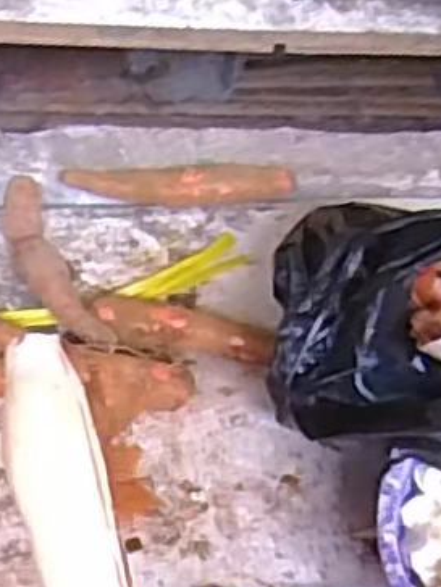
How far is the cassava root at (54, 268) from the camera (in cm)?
77.9
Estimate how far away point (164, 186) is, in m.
0.83
